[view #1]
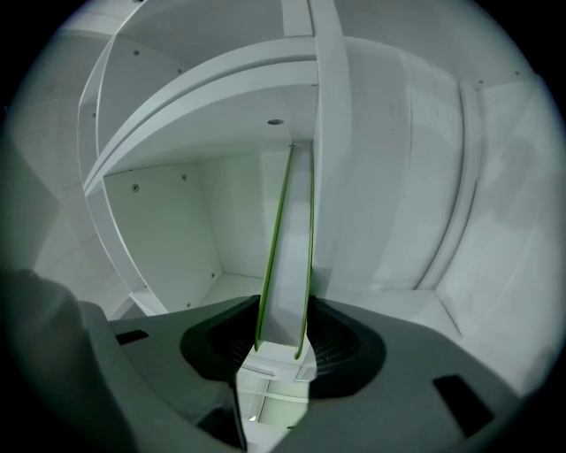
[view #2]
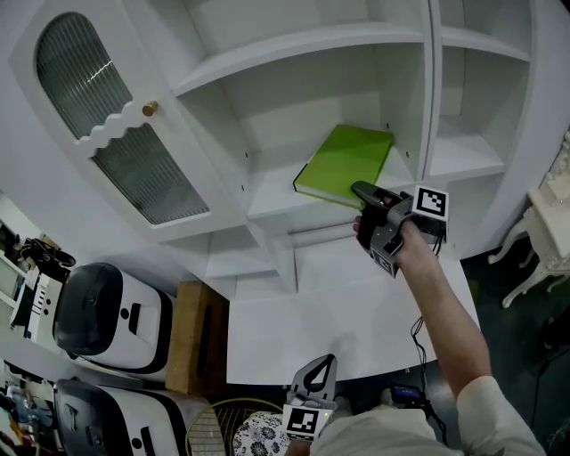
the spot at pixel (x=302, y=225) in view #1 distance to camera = 0.112 m
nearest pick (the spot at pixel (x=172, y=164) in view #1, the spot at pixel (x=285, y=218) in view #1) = the spot at pixel (x=285, y=218) in view #1
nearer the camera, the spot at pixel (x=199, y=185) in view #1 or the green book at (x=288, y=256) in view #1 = the green book at (x=288, y=256) in view #1
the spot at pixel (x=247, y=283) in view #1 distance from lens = 0.427 m
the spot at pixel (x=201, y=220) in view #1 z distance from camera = 0.358 m
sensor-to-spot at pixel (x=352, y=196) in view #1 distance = 0.290 m
